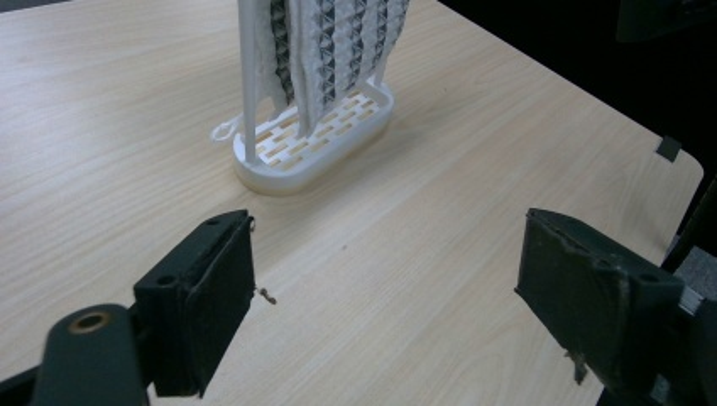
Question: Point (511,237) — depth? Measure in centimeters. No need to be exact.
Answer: About 31 cm.

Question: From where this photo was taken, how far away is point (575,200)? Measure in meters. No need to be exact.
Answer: About 0.35 m.

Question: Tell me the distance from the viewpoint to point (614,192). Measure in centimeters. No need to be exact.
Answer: About 37 cm.

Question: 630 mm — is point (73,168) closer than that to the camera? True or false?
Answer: True.

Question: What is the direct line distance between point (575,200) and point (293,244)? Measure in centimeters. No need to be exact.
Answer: About 27 cm.

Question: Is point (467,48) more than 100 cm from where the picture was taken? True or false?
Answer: False.

